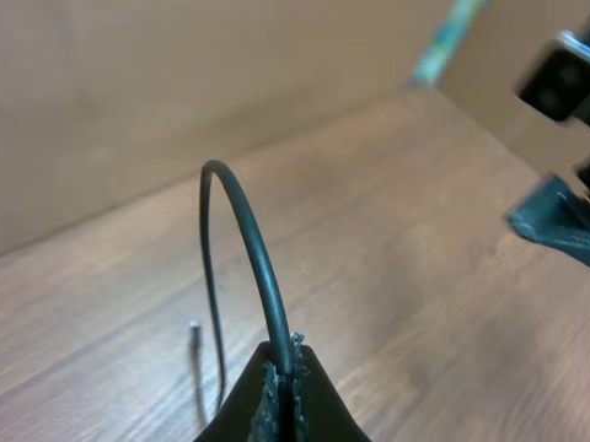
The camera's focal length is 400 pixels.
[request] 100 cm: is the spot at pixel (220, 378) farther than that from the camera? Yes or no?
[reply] no
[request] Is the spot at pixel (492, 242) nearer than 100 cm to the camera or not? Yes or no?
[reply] yes
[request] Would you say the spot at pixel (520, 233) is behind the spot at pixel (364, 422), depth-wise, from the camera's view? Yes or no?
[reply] no
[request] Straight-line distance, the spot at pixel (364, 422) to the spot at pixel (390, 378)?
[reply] 6.7 cm
